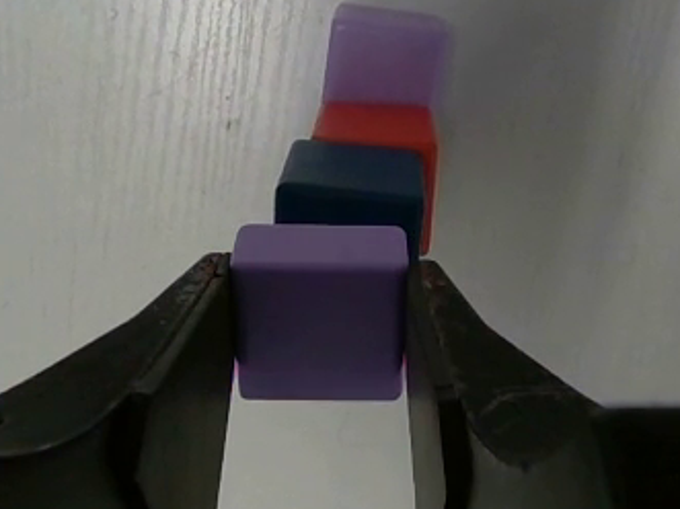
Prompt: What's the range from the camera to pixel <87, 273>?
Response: In camera coordinates, pixel <87, 273> has a depth of 27.1 cm.

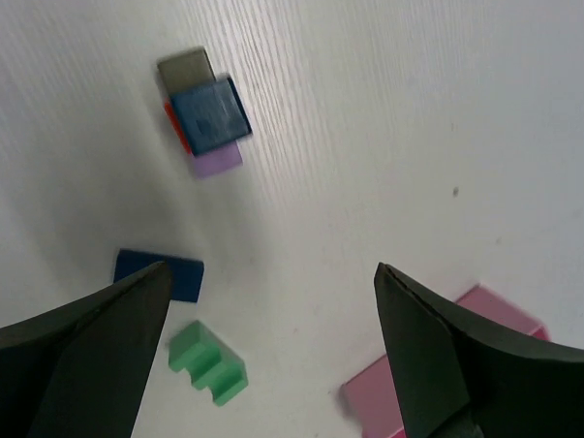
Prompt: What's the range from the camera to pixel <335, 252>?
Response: In camera coordinates, pixel <335, 252> has a depth of 31.2 cm.

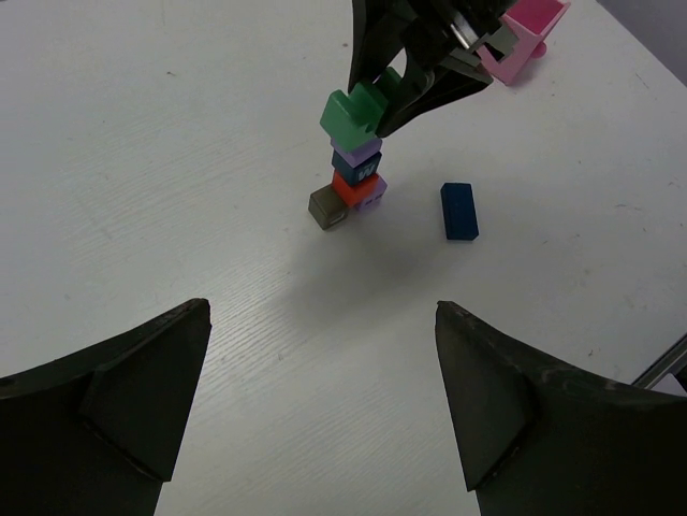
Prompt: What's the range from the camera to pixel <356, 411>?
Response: In camera coordinates, pixel <356, 411> has a depth of 36.2 cm.

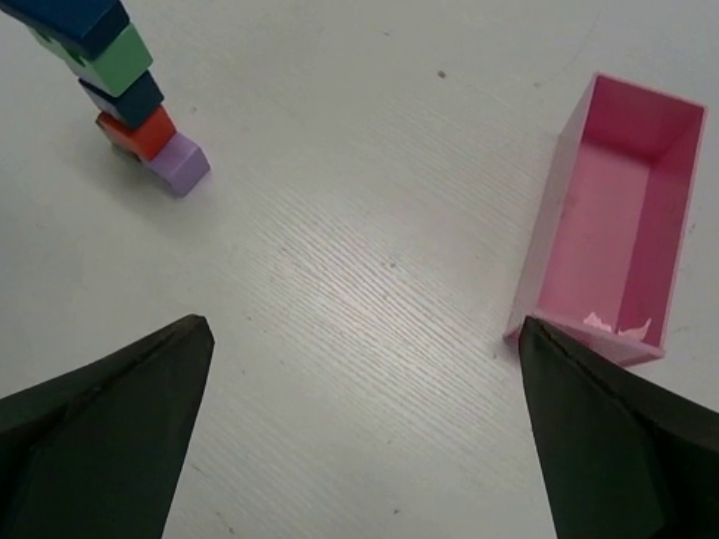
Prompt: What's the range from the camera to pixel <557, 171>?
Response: In camera coordinates, pixel <557, 171> has a depth of 38.3 cm.

